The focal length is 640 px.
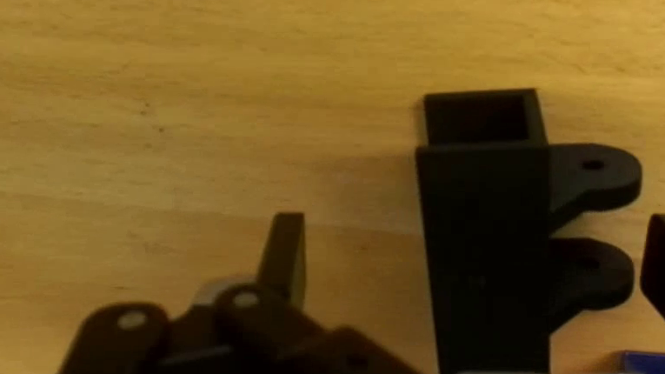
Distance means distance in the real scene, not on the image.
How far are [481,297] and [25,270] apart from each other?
0.175 meters

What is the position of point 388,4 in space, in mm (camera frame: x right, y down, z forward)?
(15, -49, 169)

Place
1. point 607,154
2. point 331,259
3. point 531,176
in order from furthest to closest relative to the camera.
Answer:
point 331,259 > point 607,154 > point 531,176

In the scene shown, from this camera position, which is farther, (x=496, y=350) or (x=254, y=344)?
(x=496, y=350)

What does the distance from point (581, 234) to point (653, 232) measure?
39mm

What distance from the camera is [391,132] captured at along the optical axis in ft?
0.620

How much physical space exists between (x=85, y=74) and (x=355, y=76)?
8.5 centimetres

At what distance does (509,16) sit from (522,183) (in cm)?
4.6

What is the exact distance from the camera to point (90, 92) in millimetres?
202

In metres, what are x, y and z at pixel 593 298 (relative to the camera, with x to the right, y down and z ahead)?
(0.073, 0.031, 0.179)

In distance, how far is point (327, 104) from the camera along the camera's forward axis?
0.617ft

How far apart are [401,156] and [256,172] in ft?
0.155

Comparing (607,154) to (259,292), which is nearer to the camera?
(259,292)

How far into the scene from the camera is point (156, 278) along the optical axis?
0.240m

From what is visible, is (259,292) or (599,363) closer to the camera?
(259,292)

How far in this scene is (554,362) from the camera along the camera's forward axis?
228 millimetres

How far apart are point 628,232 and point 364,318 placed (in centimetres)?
9.4

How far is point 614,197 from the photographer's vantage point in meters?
0.164

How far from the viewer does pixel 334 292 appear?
227 mm

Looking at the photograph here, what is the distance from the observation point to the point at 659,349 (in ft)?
0.706

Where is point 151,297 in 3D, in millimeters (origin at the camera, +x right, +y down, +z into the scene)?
(-68, 41, 245)

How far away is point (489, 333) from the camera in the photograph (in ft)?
0.579

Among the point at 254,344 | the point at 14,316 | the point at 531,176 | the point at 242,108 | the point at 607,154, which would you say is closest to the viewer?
the point at 254,344
